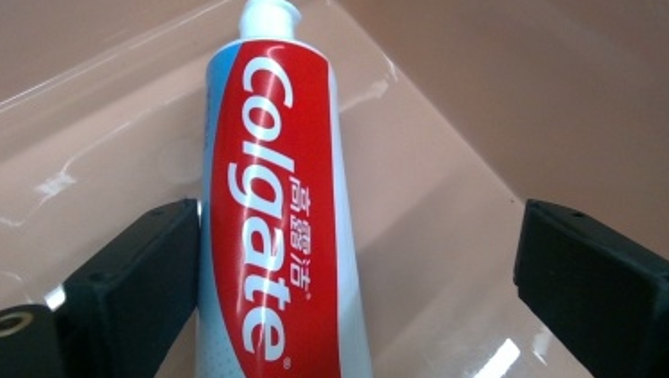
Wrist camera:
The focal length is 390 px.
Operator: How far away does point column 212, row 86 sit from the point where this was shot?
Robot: 10.0 centimeters.
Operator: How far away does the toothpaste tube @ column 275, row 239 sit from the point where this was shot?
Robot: 8.6 centimeters.
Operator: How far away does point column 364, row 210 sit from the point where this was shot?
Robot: 13.1 centimeters.
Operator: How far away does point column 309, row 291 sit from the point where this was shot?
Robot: 8.8 centimeters.
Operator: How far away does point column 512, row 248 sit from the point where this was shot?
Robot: 13.5 centimeters.
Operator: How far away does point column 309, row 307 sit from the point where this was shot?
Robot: 8.8 centimeters.
